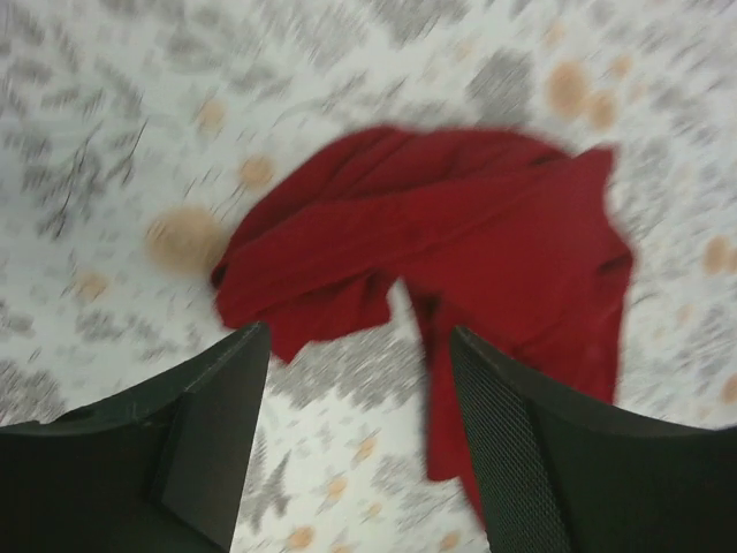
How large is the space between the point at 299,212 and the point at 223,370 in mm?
131

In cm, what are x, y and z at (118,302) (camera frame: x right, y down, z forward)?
(-12.8, 1.2, 23.8)

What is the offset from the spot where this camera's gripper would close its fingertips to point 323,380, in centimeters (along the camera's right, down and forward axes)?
(-2.3, 4.8, 14.8)

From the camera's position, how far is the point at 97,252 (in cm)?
23.0

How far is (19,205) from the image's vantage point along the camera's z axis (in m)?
0.213

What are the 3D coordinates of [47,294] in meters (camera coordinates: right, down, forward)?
(-0.157, 0.007, 0.225)

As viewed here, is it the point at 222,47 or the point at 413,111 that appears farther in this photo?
the point at 413,111

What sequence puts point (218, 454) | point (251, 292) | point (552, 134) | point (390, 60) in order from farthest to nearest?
point (552, 134) > point (390, 60) > point (251, 292) > point (218, 454)

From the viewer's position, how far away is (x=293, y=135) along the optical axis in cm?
25.8

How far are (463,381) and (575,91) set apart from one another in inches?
11.76

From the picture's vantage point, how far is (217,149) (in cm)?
24.3

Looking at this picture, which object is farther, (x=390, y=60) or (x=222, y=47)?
(x=390, y=60)

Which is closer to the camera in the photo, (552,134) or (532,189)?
(532,189)

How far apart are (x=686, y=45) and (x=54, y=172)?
0.470 m

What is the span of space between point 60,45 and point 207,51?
0.216 feet

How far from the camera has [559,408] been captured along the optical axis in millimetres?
79

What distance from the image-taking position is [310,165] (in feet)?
0.856

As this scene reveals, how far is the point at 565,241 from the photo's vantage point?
27.8cm

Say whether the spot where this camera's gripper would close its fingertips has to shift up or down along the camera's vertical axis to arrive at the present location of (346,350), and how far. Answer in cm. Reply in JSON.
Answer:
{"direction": "down", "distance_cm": 2.8}

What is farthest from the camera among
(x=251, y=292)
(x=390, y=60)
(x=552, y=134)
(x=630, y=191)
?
(x=630, y=191)

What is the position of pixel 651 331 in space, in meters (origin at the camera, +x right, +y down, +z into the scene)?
(0.282, 0.049, 0.431)

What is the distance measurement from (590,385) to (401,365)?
163 mm

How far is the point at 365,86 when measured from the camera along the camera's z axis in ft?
0.882

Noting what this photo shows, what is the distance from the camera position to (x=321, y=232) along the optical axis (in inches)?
8.60

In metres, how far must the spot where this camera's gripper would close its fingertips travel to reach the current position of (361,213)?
0.085

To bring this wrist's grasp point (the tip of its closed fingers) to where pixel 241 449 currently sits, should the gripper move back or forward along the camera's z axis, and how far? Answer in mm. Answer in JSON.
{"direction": "back", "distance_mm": 30}

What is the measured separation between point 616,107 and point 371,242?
269 mm
